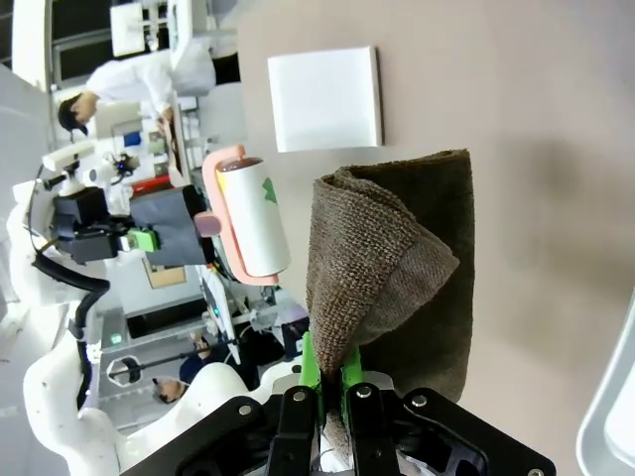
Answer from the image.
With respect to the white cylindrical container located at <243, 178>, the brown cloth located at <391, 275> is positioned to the right in the frame.
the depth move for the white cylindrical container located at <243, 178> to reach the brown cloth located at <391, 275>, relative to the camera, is closer
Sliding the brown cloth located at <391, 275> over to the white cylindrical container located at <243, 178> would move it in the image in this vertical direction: up.
